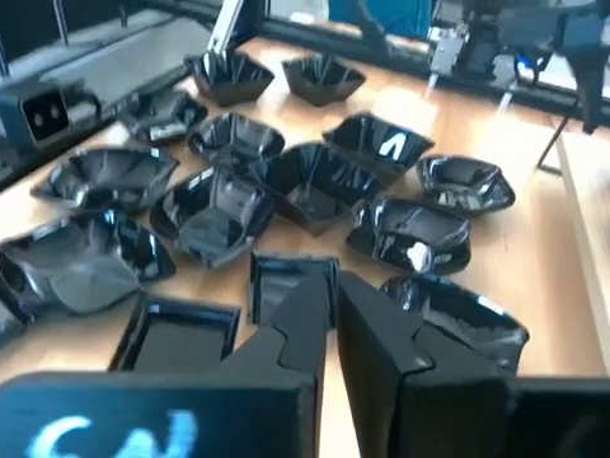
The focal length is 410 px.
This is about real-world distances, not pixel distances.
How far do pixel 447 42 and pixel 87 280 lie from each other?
56.5cm

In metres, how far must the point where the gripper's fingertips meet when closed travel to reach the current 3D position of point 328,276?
0.181

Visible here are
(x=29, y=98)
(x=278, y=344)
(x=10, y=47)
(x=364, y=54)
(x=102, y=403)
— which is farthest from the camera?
(x=10, y=47)

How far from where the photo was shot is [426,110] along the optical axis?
1.791ft

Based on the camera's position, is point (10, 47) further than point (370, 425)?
Yes

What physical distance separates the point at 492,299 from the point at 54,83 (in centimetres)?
40.1

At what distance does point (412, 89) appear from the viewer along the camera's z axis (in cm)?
59.1

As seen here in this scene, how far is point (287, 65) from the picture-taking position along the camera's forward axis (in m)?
0.525

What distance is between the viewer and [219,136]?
0.378m

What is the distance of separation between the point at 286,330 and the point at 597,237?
32.6 cm

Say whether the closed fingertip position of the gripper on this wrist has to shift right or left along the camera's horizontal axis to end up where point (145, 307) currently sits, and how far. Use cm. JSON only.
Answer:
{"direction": "left", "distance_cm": 10.3}

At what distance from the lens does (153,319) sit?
24.5cm

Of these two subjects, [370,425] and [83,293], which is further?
[83,293]

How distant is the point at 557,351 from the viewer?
283 mm

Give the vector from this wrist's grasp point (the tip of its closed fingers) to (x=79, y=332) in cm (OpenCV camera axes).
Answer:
(-13.9, 4.3, 12.7)

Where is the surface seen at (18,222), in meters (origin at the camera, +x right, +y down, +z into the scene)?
(-0.212, -0.005, 0.294)

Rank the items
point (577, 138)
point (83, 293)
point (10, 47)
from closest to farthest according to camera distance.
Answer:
point (83, 293)
point (577, 138)
point (10, 47)

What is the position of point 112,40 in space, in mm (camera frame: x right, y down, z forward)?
(-1340, -1315, 2784)

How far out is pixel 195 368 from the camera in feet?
0.734

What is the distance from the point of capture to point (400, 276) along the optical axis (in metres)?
0.281

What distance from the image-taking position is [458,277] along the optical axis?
32.4cm

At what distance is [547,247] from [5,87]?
1.575 ft

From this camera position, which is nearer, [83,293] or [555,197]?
[83,293]

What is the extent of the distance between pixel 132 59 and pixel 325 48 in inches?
93.19

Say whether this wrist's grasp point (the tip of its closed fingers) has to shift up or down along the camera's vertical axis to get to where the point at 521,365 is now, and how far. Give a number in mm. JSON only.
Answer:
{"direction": "down", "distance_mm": 71}

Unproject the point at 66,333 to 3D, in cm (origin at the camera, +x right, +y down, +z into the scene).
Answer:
(-14.0, 6.2, 23.6)

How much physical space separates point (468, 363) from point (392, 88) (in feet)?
1.881
